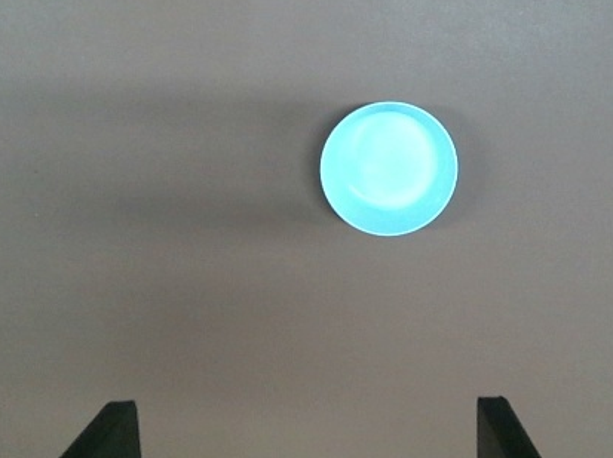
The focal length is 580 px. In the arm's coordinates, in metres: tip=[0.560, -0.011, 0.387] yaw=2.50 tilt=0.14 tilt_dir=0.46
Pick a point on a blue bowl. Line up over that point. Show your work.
Blue bowl: pixel (388, 160)
Spot straight below the gripper: (357, 162)
Offset right in the image ≈ 0.029 m
Offset up in the image ≈ 0.002 m
Image right, in the arm's axes = (cos(yaw), sin(yaw)) = (cos(2.50), sin(2.50)) = (-0.801, 0.598)
Image up, in the arm's axes = (-sin(yaw), cos(yaw)) = (-0.598, -0.801)
Move = offset right * image right + offset up * image up = 0.029 * (-0.801, 0.598) + 0.002 * (-0.598, -0.801) = (-0.024, 0.016) m
Goal = tip + move = (0.560, -0.011) + (-0.024, 0.016) = (0.536, 0.005) m
Distance to move = sqrt((-0.024)^2 + 0.016^2) = 0.029 m
Lined up to begin with (within 0.02 m)? 0.029 >= 0.02, so no
